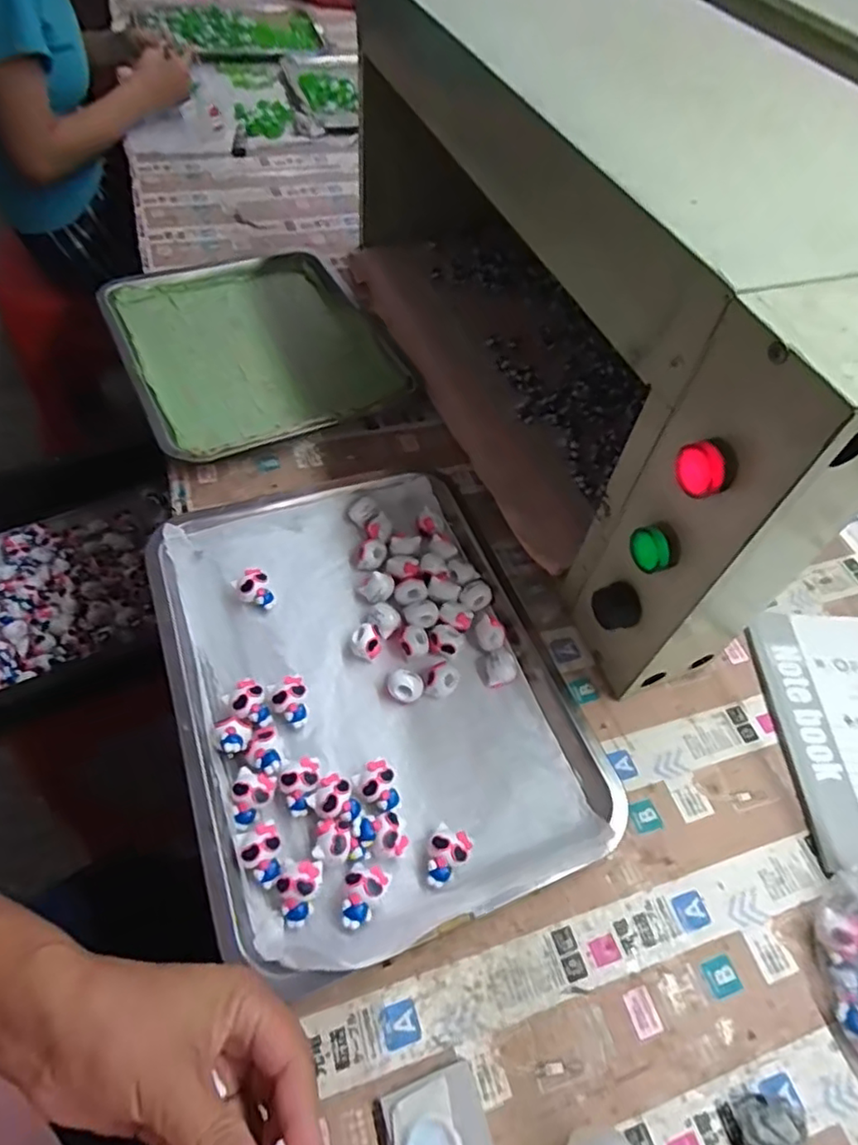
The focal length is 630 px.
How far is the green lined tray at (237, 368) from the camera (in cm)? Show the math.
Opposite edges: (131, 382), (366, 313)
Actual size ≈ 25.9 cm
Size in the image = √((366 − 131)² + (382 − 313)²) = 245 px
Distance from the camera = focal length × actual size / size in the image = 630 × 25.9 / 245 = 66.6 cm
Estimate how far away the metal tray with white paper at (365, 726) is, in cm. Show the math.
Opposite edges: (319, 491), (407, 952)
Actual size ≈ 34.3 cm
Size in the image = √((407 − 319)² + (952 − 491)²) = 469 px
Distance from the camera = focal length × actual size / size in the image = 630 × 34.3 / 469 = 46.1 cm
